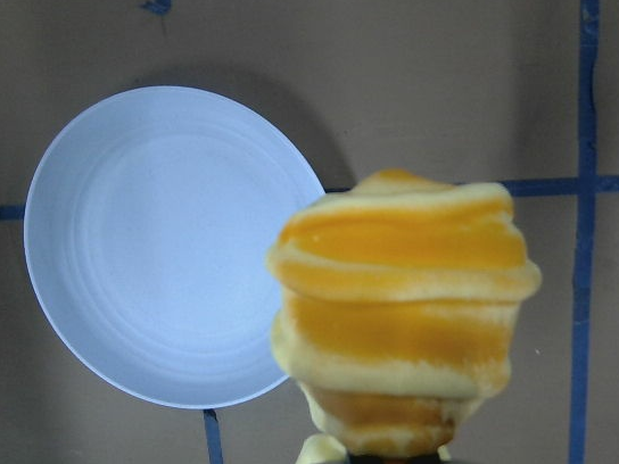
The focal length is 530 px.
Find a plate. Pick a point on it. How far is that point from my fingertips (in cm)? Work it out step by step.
Where the fingertips would meet: at (384, 438), depth ≈ 16.0 cm
Plate: at (163, 193), depth ≈ 33.6 cm
Ahead = object depth - fingertip depth = 33.6 - 16.0 = 17.6 cm
Right of the fingertips ≈ -12.8 cm
Down from the fingertips ≈ -9.2 cm
Total distance = √(ahead² + right² + down²) = √(17.6² + (-12.8)² + (-9.2)²) = 23.6 cm
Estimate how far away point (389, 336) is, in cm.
11.3
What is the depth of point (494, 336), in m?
0.115
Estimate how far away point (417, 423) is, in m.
0.116
